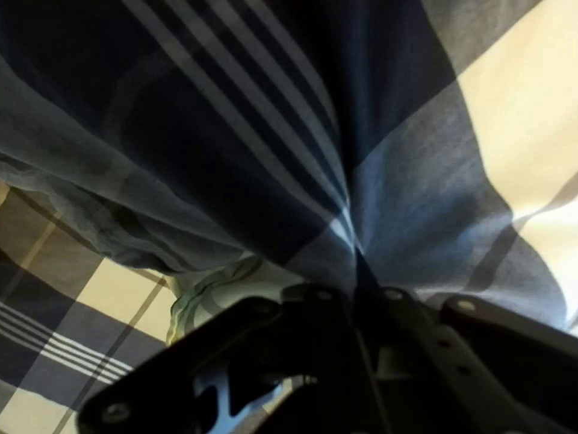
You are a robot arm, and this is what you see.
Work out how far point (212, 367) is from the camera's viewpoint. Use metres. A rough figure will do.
0.10
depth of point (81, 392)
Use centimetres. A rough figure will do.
59
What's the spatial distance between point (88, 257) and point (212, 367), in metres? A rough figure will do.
0.49
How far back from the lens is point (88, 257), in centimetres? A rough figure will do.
53
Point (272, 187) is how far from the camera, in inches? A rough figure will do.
5
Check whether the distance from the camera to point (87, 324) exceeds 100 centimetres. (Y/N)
N
